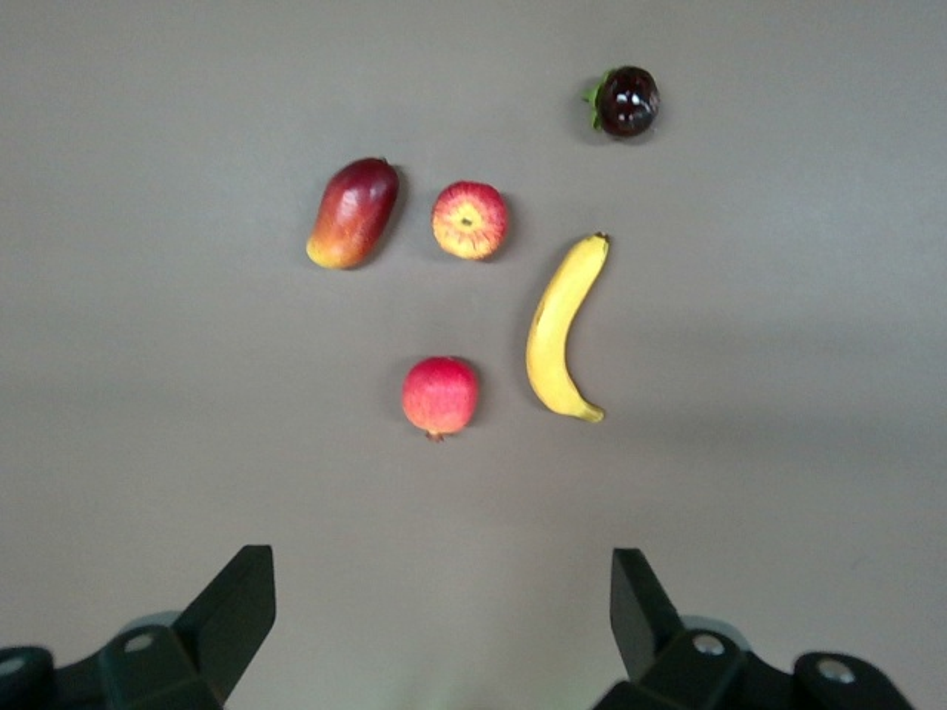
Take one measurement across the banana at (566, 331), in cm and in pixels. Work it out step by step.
True span ≈ 16.4 cm
Endpoints: (564, 414), (568, 251)
Apparent span = √((568 - 564)² + (414 - 251)²) = 163 px
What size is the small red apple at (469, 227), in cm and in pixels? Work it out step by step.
True span ≈ 6.9 cm
Endpoints: (469, 182), (469, 258)
Apparent span = 258 - 182 = 76 px
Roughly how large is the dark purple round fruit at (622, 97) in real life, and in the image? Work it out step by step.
True span ≈ 6.0 cm
Endpoints: (614, 68), (633, 135)
Apparent span = √((633 - 614)² + (135 - 68)²) = 70 px
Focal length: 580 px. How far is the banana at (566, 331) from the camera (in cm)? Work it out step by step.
Distance = focal length · true span / apparent span = 580 · 16.4 / 163 = 58.4 cm
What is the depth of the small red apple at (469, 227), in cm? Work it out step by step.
Distance = focal length · true span / apparent span = 580 · 6.9 / 76 = 52.7 cm
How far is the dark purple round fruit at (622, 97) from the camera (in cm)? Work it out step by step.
Distance = focal length · true span / apparent span = 580 · 6.0 / 70 = 49.7 cm
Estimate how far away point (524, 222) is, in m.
0.588
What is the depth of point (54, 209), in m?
0.633
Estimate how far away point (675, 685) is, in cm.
9.4
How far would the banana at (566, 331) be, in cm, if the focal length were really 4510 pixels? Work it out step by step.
Distance = focal length · true span / apparent span = 4510 · 16.4 / 163 = 453.8 cm
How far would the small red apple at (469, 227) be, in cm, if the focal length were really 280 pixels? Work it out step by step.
Distance = focal length · true span / apparent span = 280 · 6.9 / 76 = 25.4 cm
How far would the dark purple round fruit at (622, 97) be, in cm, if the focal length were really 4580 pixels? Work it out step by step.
Distance = focal length · true span / apparent span = 4580 · 6.0 / 70 = 392.6 cm
